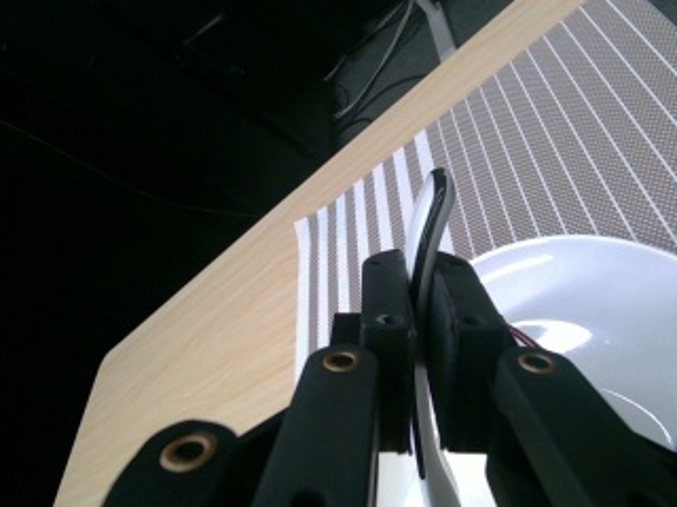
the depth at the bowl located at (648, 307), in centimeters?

17.1 cm from the camera.

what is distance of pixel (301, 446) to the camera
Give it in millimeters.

Looks like 54 mm.

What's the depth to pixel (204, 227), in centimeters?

The camera is 158.9 cm from pixel (204, 227).

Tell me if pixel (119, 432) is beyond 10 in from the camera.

yes

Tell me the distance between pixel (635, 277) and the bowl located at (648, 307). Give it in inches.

approx 0.5 in

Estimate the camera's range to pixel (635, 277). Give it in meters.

Depth: 0.176 m.

